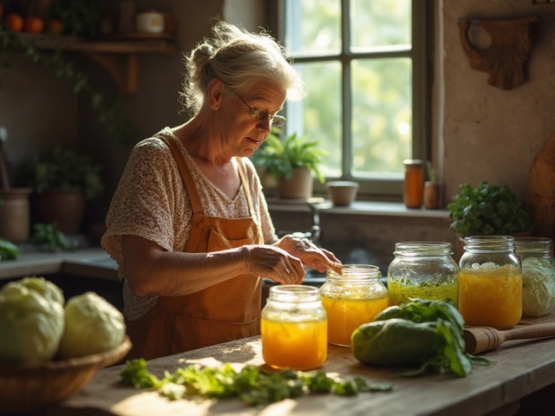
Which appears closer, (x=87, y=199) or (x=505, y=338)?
(x=505, y=338)

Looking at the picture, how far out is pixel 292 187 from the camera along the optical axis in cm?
392

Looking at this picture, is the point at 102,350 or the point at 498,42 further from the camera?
the point at 498,42

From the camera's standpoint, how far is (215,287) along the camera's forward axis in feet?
7.91

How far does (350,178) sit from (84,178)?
1588mm

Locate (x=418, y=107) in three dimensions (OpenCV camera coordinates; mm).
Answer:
(668, -475, 3709)

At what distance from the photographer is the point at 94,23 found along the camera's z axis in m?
4.42

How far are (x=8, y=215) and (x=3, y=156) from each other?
0.34 metres

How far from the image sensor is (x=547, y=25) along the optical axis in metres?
2.99

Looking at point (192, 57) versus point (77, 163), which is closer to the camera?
point (192, 57)

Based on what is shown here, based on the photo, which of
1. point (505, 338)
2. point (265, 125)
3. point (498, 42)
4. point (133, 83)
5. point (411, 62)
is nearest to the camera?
point (505, 338)

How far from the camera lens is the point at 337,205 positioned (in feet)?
12.3

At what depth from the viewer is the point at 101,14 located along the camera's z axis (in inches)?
180

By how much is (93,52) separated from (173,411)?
10.5 ft

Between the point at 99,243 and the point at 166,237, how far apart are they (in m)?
2.38

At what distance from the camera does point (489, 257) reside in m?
2.17

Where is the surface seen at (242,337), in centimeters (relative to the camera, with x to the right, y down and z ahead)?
(-11, 41, 248)

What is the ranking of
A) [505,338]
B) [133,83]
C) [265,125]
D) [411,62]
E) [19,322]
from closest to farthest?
[19,322] < [505,338] < [265,125] < [411,62] < [133,83]

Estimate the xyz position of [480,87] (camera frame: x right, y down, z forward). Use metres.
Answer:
(0.83, -0.49, 3.20)

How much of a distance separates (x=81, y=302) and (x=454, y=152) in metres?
2.15

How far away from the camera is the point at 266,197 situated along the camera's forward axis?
411cm

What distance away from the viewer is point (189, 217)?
2.39m

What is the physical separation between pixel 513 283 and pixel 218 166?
3.26 ft
